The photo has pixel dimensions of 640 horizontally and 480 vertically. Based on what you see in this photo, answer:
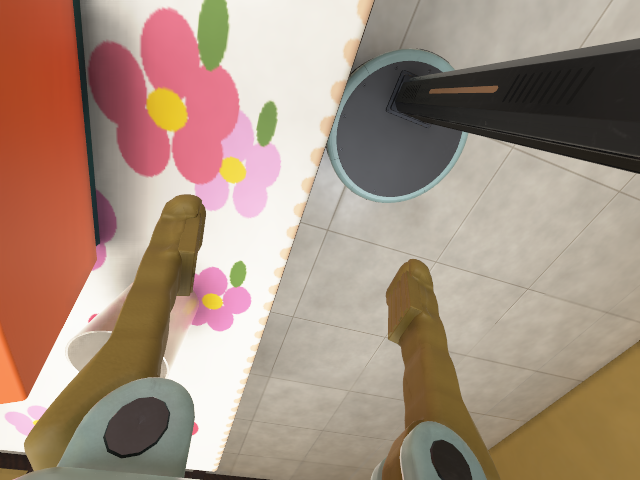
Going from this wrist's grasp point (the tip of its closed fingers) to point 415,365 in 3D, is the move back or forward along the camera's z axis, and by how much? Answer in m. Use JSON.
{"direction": "back", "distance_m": 0.046}

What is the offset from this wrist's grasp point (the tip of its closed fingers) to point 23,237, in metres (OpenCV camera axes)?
(-0.150, -0.008, 0.001)

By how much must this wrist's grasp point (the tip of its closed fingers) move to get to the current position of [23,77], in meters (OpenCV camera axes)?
(-0.136, -0.085, -0.011)

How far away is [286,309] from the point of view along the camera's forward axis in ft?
4.42

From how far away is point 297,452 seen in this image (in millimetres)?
2149

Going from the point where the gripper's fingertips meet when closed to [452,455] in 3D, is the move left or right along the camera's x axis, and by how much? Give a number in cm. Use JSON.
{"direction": "right", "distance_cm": 3.8}

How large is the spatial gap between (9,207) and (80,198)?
3.64 inches

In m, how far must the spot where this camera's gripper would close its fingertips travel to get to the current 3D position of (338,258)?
1.07

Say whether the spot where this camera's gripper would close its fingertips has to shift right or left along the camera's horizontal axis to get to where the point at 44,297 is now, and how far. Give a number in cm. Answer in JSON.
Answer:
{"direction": "left", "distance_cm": 16.8}

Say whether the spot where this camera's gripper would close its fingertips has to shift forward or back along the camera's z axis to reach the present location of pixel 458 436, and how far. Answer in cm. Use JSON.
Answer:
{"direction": "back", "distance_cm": 7.3}

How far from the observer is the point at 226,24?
0.19 meters

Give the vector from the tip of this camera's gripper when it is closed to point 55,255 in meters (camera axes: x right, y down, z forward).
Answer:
(-0.170, 0.004, 0.037)

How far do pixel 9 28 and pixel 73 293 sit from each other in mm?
179

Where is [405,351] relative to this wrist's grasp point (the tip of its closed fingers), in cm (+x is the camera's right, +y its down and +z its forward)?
(4.2, 3.9, -3.2)

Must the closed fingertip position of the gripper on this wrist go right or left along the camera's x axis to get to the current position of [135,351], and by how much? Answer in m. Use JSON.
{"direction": "left", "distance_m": 0.034}

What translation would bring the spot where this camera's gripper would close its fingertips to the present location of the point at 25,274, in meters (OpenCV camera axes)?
(-0.155, 0.013, 0.006)

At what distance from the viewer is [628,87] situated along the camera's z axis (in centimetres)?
18.6

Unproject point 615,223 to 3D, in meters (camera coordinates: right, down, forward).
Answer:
(1.323, -0.074, 1.147)

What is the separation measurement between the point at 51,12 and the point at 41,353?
204 mm

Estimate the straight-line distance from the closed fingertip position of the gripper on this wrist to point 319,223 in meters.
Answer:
0.97
